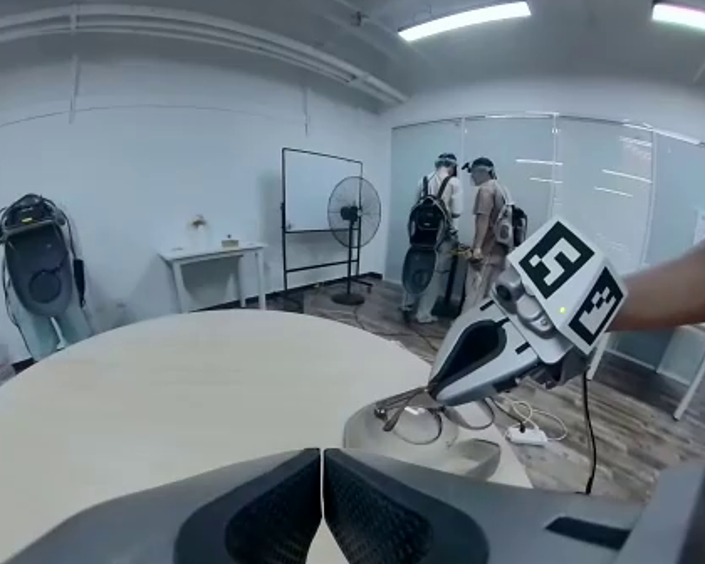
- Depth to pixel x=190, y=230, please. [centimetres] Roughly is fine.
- 214 cm
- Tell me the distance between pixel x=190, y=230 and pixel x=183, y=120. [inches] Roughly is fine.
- 42 in
